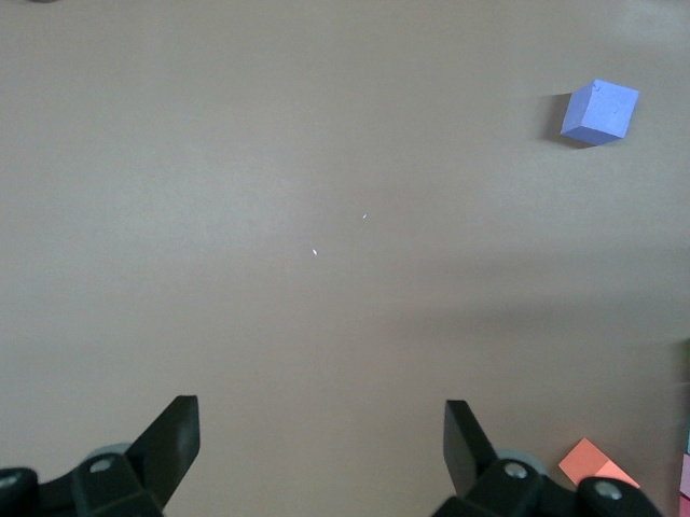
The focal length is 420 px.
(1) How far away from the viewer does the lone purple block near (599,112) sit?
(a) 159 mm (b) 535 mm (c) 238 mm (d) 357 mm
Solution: b
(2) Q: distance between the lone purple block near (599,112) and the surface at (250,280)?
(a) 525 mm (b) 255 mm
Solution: a
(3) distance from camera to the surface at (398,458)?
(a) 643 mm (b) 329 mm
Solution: a
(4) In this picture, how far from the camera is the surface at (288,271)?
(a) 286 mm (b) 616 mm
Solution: b
